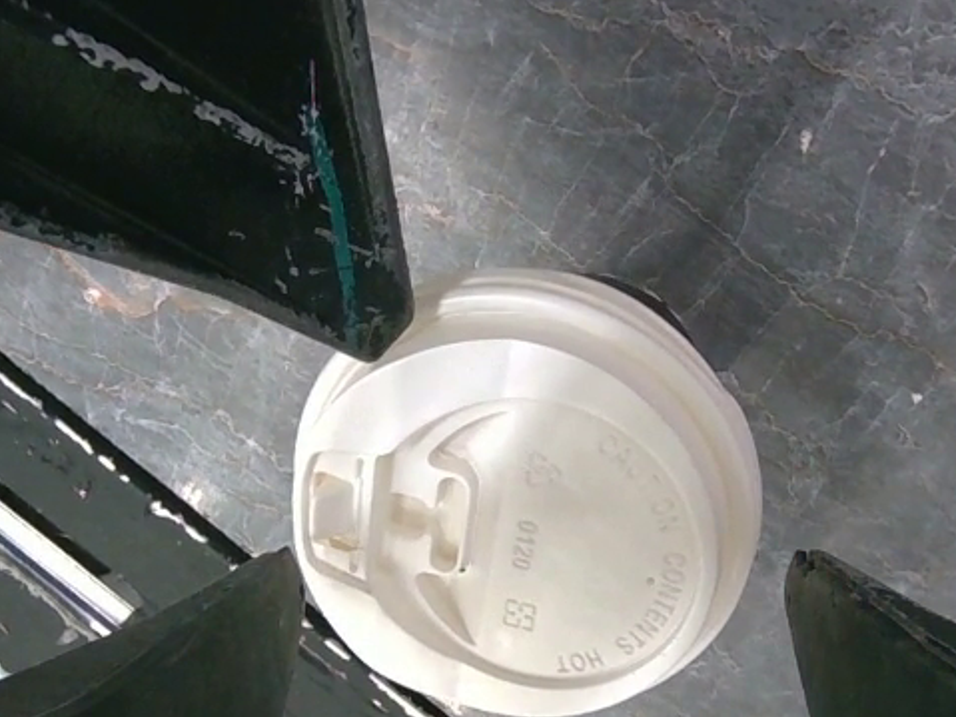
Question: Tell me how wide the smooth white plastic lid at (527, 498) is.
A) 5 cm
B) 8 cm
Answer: B

